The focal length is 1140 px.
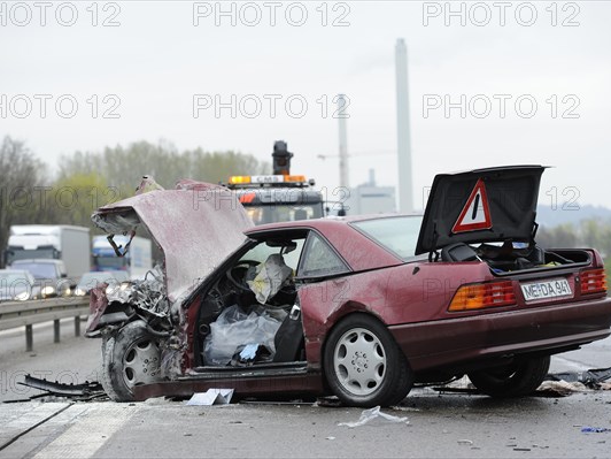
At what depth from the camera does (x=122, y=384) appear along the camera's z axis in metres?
9.33

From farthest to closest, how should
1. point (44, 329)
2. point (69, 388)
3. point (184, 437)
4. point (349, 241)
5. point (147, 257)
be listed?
point (147, 257) → point (44, 329) → point (69, 388) → point (349, 241) → point (184, 437)

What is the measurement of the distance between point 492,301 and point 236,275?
2.99 m

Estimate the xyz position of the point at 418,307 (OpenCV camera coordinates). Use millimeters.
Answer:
(754, 520, 7629)

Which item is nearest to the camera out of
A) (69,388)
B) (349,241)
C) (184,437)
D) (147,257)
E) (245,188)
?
(184,437)

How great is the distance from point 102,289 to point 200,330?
1039 millimetres

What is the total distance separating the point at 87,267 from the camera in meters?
56.1

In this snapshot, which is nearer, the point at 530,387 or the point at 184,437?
the point at 184,437

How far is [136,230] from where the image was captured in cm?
1073

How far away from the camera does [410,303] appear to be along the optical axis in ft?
25.1

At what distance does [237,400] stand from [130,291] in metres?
1.42

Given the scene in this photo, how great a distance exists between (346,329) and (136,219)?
9.69ft

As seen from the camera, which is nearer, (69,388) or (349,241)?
(349,241)

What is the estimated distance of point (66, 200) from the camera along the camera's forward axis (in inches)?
2886

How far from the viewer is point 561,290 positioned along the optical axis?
7934 mm

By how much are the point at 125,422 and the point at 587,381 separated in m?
3.95

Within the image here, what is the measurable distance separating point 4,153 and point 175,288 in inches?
2794

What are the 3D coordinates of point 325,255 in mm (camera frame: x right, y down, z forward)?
(148, 194, 8414)

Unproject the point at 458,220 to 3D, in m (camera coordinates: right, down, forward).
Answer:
(1.06, -0.06, 7.91)

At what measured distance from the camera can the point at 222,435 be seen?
691cm

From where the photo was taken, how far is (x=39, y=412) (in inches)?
335

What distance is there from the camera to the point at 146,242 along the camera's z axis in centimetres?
7344

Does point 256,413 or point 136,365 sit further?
point 136,365
